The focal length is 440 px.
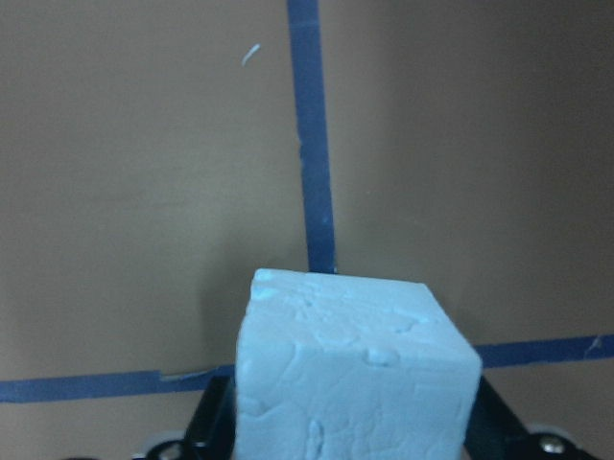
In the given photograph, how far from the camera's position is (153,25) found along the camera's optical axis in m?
0.144

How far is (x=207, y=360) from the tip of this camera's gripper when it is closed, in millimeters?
53

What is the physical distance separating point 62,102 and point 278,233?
0.085m

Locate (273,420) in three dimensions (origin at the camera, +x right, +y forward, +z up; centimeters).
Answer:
(-0.8, 10.6, -4.5)

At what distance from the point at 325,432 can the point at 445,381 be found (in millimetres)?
31

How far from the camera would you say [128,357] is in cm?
16.9

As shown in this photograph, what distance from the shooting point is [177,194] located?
15.6cm

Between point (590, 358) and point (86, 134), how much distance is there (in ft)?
0.665

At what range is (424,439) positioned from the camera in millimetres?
107

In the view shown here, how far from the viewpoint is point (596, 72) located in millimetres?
148

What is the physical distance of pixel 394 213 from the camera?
158 millimetres

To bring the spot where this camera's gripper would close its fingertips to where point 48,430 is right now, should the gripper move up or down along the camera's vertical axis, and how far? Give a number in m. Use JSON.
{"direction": "down", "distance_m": 0.022}

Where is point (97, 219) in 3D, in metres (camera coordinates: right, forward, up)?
(-0.075, 0.158, 0.004)

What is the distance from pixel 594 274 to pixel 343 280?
0.307 ft

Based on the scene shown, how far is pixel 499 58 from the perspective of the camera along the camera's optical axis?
0.482 ft

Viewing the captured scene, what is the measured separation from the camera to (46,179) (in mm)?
154

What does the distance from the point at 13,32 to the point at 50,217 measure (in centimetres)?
6.1

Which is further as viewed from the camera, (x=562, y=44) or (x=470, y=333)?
(x=470, y=333)

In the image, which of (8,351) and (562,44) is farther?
(8,351)

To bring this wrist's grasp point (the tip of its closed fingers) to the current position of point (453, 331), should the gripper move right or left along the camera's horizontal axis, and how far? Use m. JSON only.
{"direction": "right", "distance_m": 0.026}

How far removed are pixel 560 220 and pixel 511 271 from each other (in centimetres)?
2.5

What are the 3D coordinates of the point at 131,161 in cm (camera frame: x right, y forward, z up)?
(-6.1, 15.3, 2.4)

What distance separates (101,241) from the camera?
159 millimetres

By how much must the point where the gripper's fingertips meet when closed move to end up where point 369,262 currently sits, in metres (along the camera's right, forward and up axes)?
(0.009, 0.002, 0.046)

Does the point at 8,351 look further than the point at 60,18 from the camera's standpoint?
Yes
